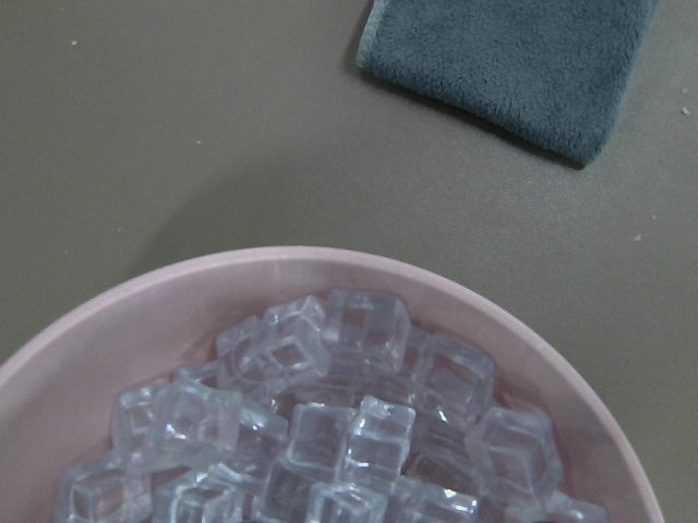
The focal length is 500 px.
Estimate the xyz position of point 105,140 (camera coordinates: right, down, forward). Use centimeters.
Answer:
(-11.3, -5.5, 23.2)

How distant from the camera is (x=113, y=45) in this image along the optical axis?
0.774ft

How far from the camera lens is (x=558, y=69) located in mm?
233

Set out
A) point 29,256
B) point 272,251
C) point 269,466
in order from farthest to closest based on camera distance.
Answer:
point 29,256 → point 269,466 → point 272,251

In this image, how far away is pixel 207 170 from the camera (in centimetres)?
23.3

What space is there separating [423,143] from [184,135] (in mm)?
111

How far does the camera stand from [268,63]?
9.39 inches

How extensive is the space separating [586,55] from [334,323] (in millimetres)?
178

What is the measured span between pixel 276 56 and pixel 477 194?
11.5cm

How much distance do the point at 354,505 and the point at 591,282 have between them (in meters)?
0.151

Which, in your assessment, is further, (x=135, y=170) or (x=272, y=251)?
(x=135, y=170)

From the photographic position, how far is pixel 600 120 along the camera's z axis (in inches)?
8.94

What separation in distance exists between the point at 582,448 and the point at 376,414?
0.201 ft

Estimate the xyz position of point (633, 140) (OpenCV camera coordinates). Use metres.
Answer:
(0.136, -0.058, 0.243)

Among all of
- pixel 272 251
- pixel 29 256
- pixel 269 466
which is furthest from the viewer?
pixel 29 256

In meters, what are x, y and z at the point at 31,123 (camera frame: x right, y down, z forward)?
(-0.147, -0.063, 0.231)

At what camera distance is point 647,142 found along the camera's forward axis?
24.3 centimetres

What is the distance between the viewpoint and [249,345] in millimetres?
163

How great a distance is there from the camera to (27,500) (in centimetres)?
15.5

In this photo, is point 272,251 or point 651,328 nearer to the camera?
point 272,251

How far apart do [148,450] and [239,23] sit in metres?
0.191

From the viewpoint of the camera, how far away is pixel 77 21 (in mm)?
236

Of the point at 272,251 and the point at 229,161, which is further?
the point at 229,161
